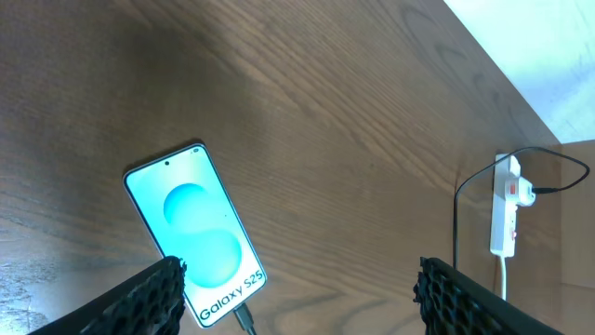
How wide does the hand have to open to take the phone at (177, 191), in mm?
69 millimetres
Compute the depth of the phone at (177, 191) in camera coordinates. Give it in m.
About 0.246 metres.
